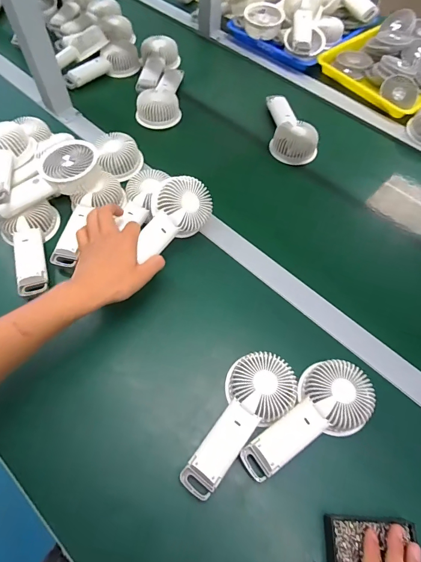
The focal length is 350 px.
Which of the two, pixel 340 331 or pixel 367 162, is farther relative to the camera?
pixel 367 162

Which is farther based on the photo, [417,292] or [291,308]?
[417,292]

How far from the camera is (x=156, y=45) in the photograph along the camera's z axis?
76.9 cm

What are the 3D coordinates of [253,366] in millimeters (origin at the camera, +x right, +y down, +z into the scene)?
(54, 107, 442)

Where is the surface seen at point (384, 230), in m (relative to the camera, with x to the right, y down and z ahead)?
(0.386, -0.113, 0.779)

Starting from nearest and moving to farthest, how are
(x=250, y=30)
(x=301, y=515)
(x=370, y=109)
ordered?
(x=301, y=515) → (x=370, y=109) → (x=250, y=30)

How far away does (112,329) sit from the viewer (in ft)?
1.694

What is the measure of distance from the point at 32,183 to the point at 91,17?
60.6 centimetres

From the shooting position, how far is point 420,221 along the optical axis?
2.017 ft

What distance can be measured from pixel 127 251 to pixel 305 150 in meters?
0.409

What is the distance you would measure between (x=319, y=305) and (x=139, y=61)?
679mm

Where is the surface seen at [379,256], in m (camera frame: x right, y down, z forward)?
(0.385, -0.057, 0.802)

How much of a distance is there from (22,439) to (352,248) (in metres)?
0.746

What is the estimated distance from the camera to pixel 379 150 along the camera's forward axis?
2.394ft

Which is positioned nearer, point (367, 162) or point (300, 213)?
point (367, 162)

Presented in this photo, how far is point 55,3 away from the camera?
2.840 feet

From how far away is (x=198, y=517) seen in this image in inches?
15.66

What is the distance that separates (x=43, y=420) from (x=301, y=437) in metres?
0.320

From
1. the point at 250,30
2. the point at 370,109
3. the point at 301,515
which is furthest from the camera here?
the point at 250,30

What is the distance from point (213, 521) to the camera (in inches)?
15.55

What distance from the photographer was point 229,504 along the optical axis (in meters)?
0.400

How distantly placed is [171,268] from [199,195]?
0.118m

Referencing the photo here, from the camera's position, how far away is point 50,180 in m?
0.525
